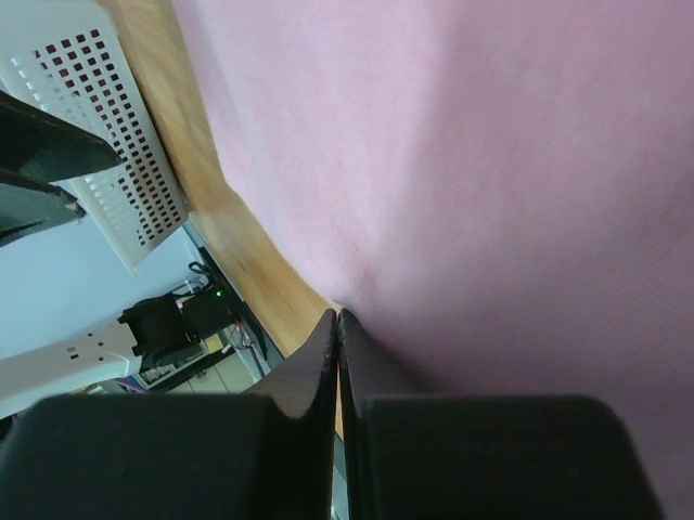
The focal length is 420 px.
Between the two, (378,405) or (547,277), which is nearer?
(378,405)

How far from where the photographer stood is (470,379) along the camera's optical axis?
0.311 feet

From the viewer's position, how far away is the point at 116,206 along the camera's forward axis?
491 millimetres

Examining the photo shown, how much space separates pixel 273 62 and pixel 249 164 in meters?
0.059

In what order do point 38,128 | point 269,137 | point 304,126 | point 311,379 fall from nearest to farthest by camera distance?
1. point 311,379
2. point 304,126
3. point 269,137
4. point 38,128

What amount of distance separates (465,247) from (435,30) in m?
0.036

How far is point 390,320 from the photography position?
112 mm

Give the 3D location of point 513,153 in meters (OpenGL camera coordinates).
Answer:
(0.024, 0.015, -0.059)

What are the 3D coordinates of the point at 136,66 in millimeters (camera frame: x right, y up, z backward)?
(-208, 194, -420)

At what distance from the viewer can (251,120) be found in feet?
0.474

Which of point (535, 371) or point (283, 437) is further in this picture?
point (535, 371)

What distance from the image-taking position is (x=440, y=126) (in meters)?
0.070

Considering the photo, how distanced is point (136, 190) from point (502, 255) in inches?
20.40

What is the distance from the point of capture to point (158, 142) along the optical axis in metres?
0.498

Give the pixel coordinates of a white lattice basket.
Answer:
[98,130]

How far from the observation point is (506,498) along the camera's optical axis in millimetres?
29

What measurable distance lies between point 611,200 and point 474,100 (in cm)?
2.4

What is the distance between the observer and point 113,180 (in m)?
0.472
